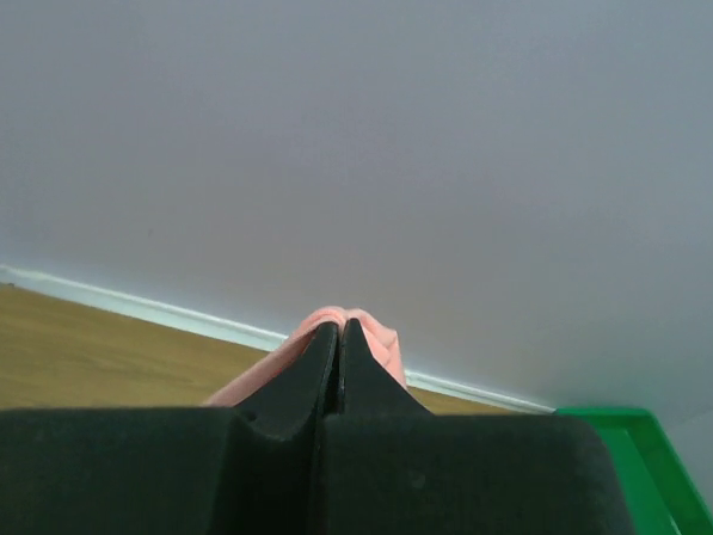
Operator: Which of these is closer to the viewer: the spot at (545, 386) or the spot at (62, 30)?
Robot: the spot at (62, 30)
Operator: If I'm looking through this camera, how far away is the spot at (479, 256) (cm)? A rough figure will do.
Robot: 58 cm
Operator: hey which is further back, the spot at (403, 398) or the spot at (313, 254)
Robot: the spot at (313, 254)
